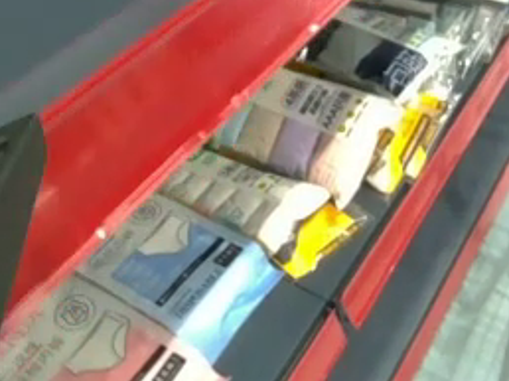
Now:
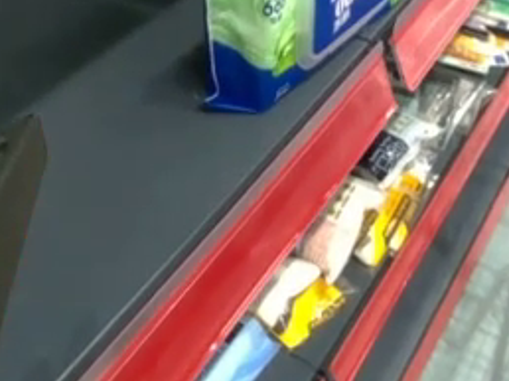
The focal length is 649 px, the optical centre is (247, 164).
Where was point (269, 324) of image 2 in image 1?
[271, 250]
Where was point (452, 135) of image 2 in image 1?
[473, 60]
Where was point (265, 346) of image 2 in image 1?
[267, 274]
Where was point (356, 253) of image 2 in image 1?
[368, 179]
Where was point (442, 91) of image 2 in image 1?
[462, 14]
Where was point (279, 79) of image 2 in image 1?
out of view
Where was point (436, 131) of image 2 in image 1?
[458, 48]
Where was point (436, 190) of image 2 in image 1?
[456, 118]
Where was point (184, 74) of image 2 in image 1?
out of view
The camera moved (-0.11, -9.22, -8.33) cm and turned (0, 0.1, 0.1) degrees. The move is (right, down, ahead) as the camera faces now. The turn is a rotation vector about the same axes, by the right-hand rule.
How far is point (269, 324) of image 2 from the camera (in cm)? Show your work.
Match in image 1: (271, 250)
Lens distortion: small
Without the rotation = (271, 250) rotated by (0, -0.1, -0.1) degrees = (270, 250)
Parallax in y = 250 - 324 = -74 px
Pixels from centre = 250 - 164 = 86 px
Depth = (focal length * move down - pixels from centre * move ahead) / parallax = (649 * (-9.22) - 86 * (-8.33)) / (-74) = (-5983.78 - (-716.38)) / (-74) = -5267.4 / (-74) = 71.2 cm
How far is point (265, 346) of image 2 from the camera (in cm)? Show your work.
Match in image 1: (267, 274)
Lens distortion: small
Without the rotation = (267, 274) rotated by (0, -0.1, -0.1) degrees = (266, 274)
Parallax in y = 274 - 346 = -72 px
Pixels from centre = 274 - 164 = 110 px
Depth = (focal length * move down - pixels from centre * move ahead) / parallax = (649 * (-9.22) - 110 * (-8.33)) / (-72) = (-5983.78 - (-916.3)) / (-72) = -5067.48 / (-72) = 70.4 cm
